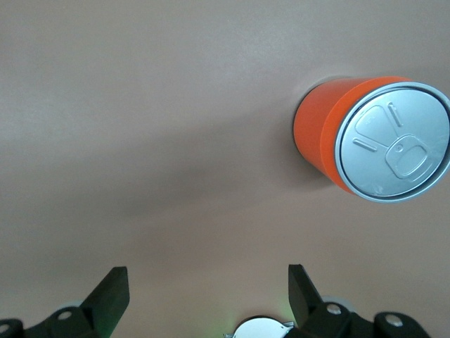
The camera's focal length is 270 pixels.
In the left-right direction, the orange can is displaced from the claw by 20.9 cm to the right.
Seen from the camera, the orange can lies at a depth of 35.8 cm.
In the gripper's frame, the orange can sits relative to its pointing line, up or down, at 8.5 cm up.
